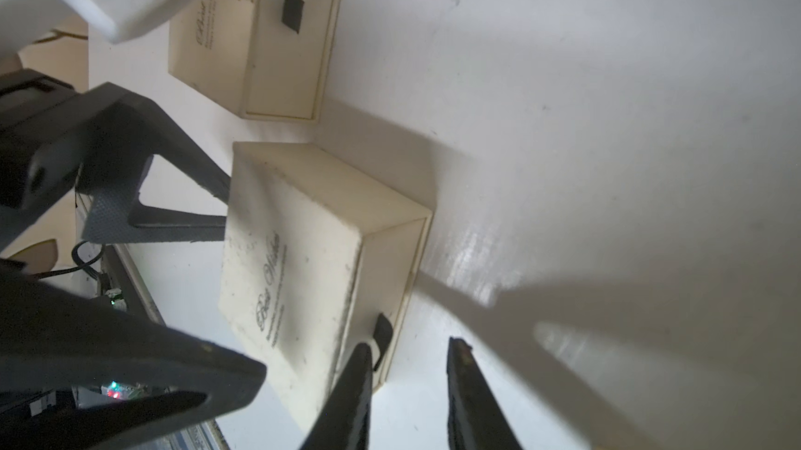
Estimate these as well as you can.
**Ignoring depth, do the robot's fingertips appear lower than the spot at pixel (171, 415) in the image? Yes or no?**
no

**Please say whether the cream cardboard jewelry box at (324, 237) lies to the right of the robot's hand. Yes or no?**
no

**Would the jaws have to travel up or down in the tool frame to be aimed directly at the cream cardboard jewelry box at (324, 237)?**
up

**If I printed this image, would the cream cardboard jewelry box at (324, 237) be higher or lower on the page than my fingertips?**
higher

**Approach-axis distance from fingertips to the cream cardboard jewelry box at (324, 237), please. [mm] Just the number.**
19

